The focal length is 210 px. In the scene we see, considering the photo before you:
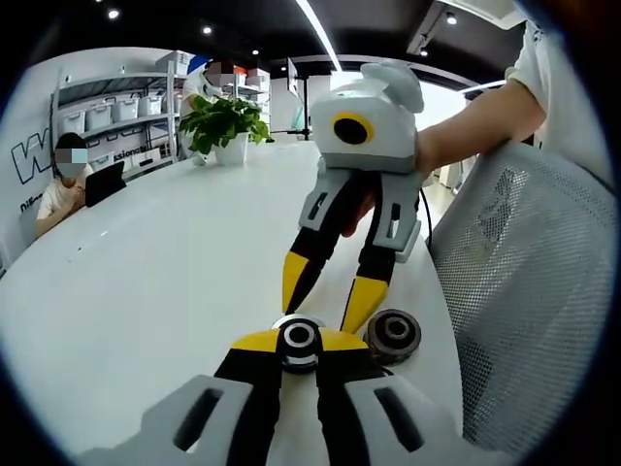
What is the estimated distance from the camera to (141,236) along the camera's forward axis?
268 mm

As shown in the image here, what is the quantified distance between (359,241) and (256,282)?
0.466ft

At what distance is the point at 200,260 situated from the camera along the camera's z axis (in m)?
0.221

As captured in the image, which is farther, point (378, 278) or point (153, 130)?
point (153, 130)

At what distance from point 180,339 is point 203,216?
245 mm

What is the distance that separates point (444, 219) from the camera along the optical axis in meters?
0.245

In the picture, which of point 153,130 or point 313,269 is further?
point 153,130

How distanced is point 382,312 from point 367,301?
0.092ft

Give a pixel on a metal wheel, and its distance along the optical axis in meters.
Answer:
(300, 335), 0.128 meters

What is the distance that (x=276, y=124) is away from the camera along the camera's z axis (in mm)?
5017

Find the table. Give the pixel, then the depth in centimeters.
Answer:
(175, 272), 19.9 centimeters

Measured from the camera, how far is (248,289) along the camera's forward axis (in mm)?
185

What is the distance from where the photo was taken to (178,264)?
212 millimetres

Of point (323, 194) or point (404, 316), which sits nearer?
point (404, 316)

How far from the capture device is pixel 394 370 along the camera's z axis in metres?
0.113

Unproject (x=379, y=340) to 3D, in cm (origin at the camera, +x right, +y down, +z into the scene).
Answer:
(5.0, 7.1, 12.0)

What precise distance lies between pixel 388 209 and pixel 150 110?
2.568 meters

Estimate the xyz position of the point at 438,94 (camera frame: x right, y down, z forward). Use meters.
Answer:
(3.574, -3.822, 3.715)

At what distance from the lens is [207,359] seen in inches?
4.63
